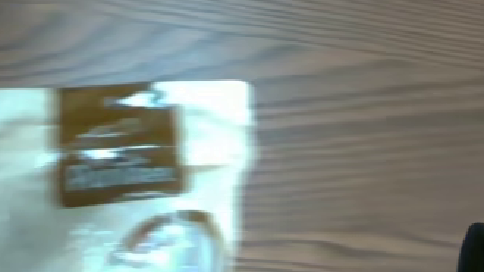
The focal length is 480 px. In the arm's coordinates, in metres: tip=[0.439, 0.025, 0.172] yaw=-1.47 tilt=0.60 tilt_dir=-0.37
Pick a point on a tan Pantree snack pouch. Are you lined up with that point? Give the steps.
Tan Pantree snack pouch: at (101, 171)
Going straight down, the gripper lands at: (106, 167)
Gap right in the picture ≈ -0.002 m
Gap up in the picture ≈ -0.003 m
Picture right, in the arm's axes = (cos(yaw), sin(yaw)) = (cos(-1.47), sin(-1.47)) = (0.101, -0.995)
Picture up, in the arm's axes = (-sin(yaw), cos(yaw)) = (0.995, 0.101)
Move = gap right × picture right + gap up × picture up = -0.002 × (0.101, -0.995) + (-0.003) × (0.995, 0.101) = (-0.003, 0.002) m
Target = tip + move = (0.439, 0.025) + (-0.003, 0.002) = (0.436, 0.027) m
Length of the move = √((-0.003)² + 0.002²) = 0.004 m
Lined up (within 0.02 m)? 0.004 < 0.02, so yes
